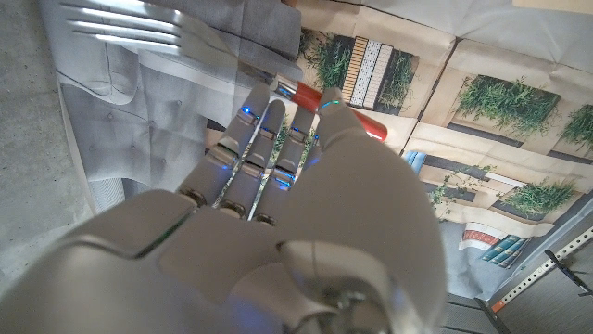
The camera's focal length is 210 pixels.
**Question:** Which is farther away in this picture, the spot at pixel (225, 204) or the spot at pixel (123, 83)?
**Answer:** The spot at pixel (123, 83)

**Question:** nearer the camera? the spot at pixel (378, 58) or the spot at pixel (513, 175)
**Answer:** The spot at pixel (378, 58)

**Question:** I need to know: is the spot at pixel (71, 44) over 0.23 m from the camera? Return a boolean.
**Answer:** True

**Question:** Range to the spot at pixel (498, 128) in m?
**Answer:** Approximately 0.540 m

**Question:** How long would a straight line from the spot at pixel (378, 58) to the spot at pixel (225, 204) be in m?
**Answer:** Approximately 0.481 m

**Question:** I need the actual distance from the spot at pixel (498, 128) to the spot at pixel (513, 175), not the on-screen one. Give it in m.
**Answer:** Approximately 0.161 m

